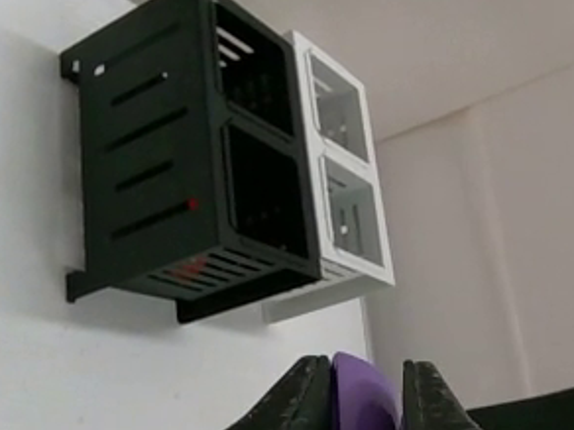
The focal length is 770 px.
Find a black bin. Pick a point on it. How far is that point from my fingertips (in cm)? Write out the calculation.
Where the fingertips would meet: at (362, 375), depth ≈ 14.9 cm
Black bin: at (197, 197), depth ≈ 45.5 cm
Ahead = object depth - fingertip depth = 45.5 - 14.9 = 30.6 cm
Right of the fingertips ≈ -11.0 cm
Down from the fingertips ≈ -7.2 cm
Straight-line distance = √(ahead² + right² + down²) = √(30.6² + (-11.0)² + (-7.2)²) = 33.3 cm
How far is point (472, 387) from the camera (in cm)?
82.9
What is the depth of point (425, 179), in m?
0.913
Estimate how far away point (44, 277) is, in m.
0.486
